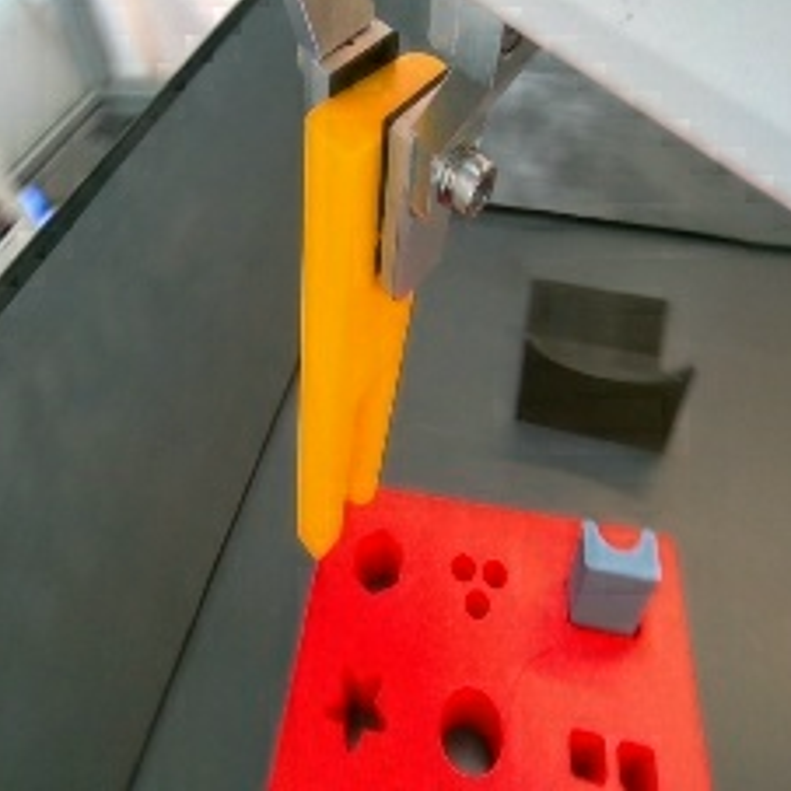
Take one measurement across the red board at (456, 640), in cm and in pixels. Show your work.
Physical span ≈ 23.1 cm
Endpoints: (302, 640), (687, 640)
Span in pixels = 687 − 302 = 385 px
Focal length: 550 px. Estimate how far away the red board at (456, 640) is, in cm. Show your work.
Distance = focal length × physical span / span in pixels = 550 × 23.1 / 385 = 33.0 cm
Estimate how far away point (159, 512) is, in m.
0.414
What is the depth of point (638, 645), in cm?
32.2
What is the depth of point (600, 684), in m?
0.314
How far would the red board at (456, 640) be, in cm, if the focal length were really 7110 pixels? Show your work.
Distance = focal length × physical span / span in pixels = 7110 × 23.1 / 385 = 426.6 cm
